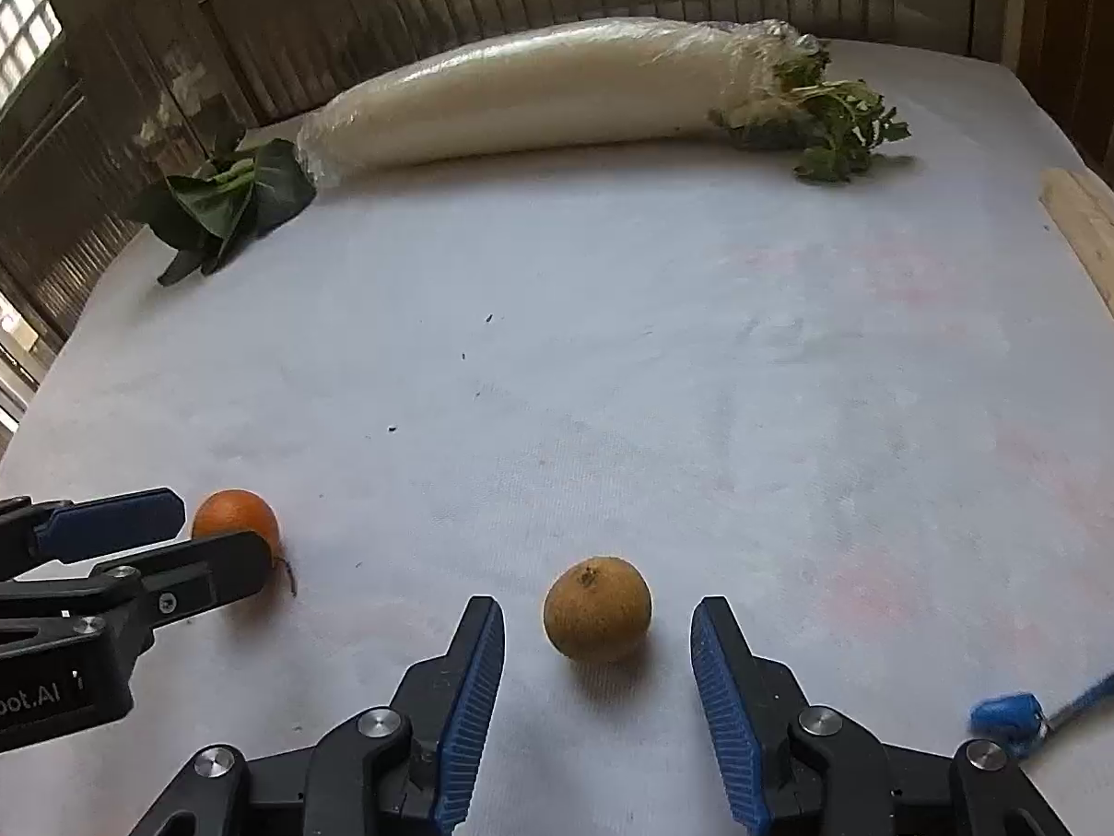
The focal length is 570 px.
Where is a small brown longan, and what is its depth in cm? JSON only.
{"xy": [597, 608], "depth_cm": 11.9}
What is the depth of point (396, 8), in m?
0.36
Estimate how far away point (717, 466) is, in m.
0.15
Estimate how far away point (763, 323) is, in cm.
17.7
